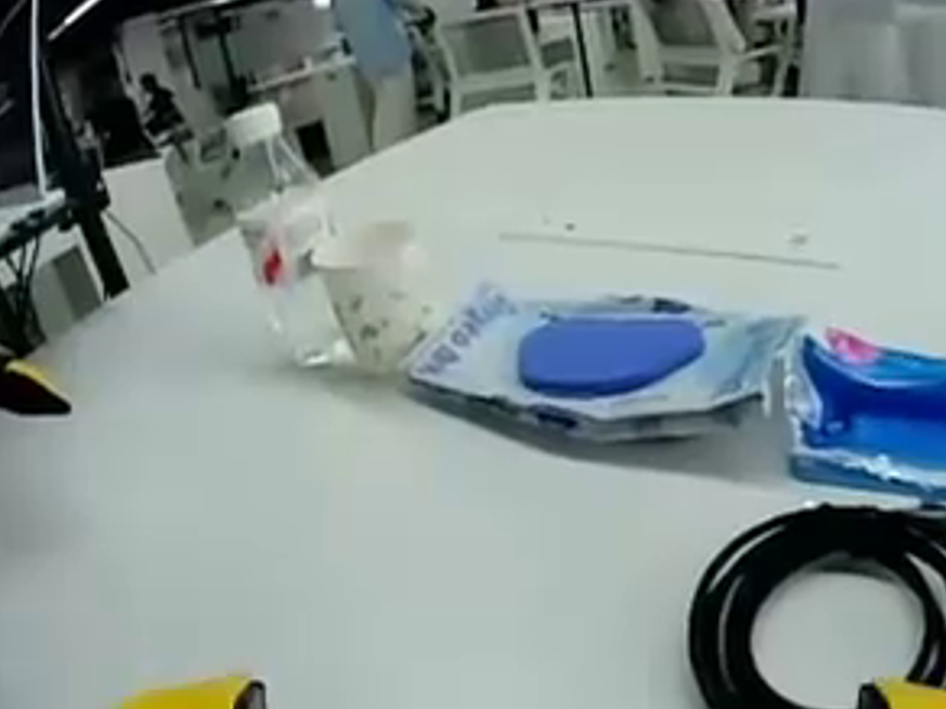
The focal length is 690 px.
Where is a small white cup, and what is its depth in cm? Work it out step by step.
Position in the image: (400, 305)
Edges: (338, 314), (427, 274)
Size in the image = √((427 − 338)² + (314 − 274)²) = 98 px
Real size ≈ 5.8 cm
Depth = focal length × real size / size in the image = 690 × 5.8 / 98 = 40.8 cm
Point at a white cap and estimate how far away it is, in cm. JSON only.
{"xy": [247, 127], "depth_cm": 37.2}
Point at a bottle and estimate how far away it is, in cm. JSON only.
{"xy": [276, 195], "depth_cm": 38.8}
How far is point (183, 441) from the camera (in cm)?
40.0
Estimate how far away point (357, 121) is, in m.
4.128
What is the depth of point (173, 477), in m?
0.368
